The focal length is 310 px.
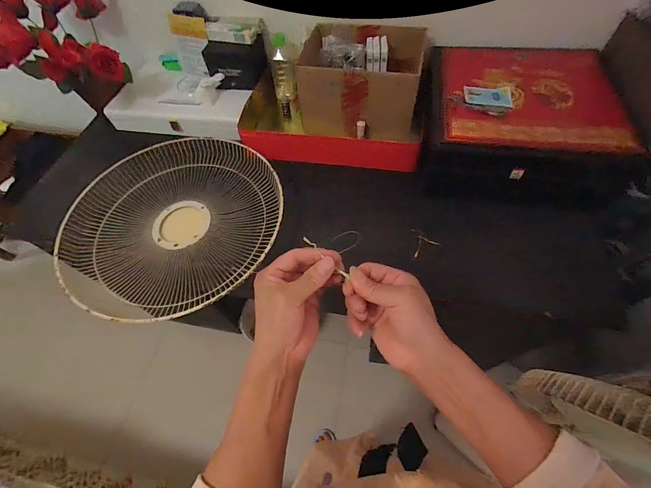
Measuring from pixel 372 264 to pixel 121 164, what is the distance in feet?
2.26

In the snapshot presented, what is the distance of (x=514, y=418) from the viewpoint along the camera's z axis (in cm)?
25.2

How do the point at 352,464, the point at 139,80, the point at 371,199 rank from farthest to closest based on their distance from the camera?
the point at 139,80 → the point at 371,199 → the point at 352,464

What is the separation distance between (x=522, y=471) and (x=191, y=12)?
1060mm

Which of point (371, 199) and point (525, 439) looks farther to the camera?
point (371, 199)

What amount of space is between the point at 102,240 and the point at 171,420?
1.02m

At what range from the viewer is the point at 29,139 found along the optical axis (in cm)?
127.6

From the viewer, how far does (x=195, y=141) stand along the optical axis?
0.75 metres

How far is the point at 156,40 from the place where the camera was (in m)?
0.94

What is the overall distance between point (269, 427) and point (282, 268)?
14.3 centimetres

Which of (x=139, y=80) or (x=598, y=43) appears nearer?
(x=598, y=43)

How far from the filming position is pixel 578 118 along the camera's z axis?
1.897 feet

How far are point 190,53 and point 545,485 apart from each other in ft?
3.54

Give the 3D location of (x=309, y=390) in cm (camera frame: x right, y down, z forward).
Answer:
(-6.3, 59.1, 124.6)

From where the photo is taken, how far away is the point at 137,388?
4.235 ft

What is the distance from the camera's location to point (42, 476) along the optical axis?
803 mm

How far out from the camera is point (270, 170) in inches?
26.81

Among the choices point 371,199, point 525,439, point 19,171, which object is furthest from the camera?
point 19,171

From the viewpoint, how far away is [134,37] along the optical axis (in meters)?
0.91

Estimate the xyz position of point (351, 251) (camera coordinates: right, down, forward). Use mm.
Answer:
(56, 16, 658)

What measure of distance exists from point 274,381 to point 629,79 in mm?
871

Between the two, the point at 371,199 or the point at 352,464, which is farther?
the point at 371,199

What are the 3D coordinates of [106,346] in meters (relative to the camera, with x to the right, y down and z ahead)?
(-0.907, 0.427, 1.284)
